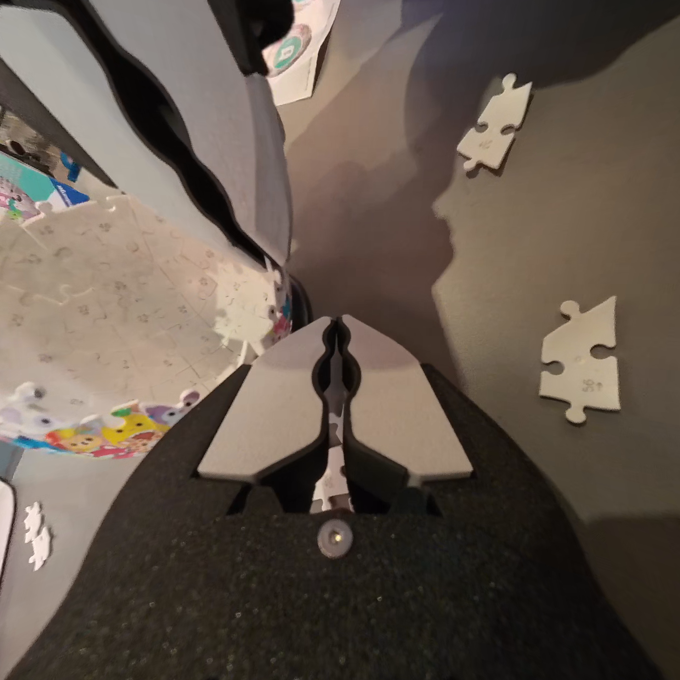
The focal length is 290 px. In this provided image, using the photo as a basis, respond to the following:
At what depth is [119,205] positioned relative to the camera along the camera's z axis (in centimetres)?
14.9

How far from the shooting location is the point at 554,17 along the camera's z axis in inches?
5.25

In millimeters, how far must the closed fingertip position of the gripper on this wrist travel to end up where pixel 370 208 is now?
72

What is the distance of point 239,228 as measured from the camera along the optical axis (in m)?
0.097

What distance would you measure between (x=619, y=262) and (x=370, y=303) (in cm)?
10.1

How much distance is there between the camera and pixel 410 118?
0.162 meters

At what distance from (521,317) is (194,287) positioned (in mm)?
188

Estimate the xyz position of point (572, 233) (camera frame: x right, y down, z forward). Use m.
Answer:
(0.095, -0.043, 0.116)

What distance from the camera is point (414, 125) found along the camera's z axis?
160mm

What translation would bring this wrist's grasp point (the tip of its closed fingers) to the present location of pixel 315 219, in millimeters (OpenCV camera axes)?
(-15, -68, 40)

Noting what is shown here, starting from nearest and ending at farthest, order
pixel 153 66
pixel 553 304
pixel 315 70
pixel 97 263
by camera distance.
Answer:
pixel 153 66, pixel 553 304, pixel 97 263, pixel 315 70

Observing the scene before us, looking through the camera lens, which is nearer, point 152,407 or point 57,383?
point 152,407

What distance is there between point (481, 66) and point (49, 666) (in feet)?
0.796

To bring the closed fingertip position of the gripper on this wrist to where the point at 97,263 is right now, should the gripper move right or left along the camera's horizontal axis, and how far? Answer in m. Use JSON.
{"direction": "left", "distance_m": 0.132}

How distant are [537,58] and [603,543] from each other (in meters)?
0.205

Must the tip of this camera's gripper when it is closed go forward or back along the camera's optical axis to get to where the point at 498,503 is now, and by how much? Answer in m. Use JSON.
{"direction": "back", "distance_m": 0.086}

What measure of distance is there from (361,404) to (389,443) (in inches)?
0.55

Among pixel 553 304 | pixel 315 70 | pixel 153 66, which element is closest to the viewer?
pixel 153 66

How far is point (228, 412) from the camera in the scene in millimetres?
78

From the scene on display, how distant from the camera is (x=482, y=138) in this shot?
13.8 cm

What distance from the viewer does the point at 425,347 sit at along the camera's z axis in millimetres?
137

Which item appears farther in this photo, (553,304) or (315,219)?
(315,219)

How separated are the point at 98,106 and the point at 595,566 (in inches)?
8.42

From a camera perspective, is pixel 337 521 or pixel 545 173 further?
pixel 545 173

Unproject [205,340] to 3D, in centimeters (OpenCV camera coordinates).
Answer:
(-9.0, 0.1, 19.1)

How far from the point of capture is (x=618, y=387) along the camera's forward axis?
0.335 ft

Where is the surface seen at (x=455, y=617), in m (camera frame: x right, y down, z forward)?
(0.017, 0.040, 0.041)
